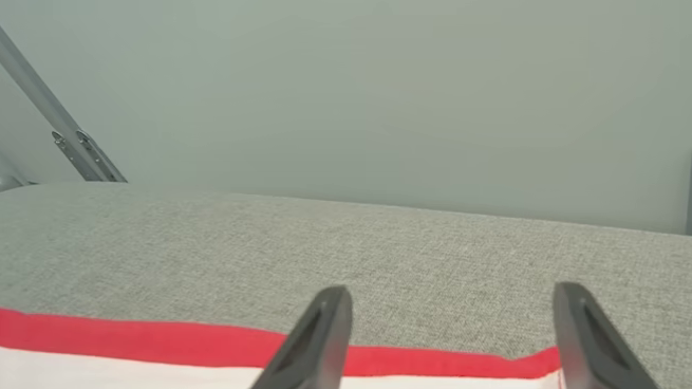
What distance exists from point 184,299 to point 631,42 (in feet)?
1.217

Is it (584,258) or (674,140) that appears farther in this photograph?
(674,140)

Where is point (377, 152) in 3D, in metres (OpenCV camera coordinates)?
(0.040, -0.049, 0.631)

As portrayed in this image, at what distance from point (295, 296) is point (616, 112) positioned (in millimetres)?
345

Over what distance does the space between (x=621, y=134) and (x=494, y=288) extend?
0.317 meters

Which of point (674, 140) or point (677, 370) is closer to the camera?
point (677, 370)

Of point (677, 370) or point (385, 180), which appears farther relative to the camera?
point (385, 180)

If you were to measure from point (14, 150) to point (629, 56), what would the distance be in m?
0.961

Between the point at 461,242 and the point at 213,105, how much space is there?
0.569 m

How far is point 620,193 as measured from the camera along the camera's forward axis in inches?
18.83

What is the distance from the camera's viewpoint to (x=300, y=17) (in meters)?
0.570

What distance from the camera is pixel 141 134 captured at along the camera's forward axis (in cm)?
90.4

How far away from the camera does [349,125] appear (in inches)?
24.73

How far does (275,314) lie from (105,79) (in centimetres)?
72.7

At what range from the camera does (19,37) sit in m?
0.902

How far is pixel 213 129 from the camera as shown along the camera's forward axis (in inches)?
30.86

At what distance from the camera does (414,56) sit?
520 millimetres

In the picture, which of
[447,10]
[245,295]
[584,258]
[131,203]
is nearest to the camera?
[584,258]

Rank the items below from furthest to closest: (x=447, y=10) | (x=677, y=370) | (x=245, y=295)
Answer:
(x=447, y=10) → (x=245, y=295) → (x=677, y=370)

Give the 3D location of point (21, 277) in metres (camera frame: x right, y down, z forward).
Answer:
(-0.191, 0.051, 0.339)

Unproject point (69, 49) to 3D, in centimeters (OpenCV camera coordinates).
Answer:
(-39.2, -20.6, 85.1)

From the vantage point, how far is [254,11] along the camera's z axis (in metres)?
0.602

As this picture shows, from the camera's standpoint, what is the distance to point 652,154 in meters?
0.437
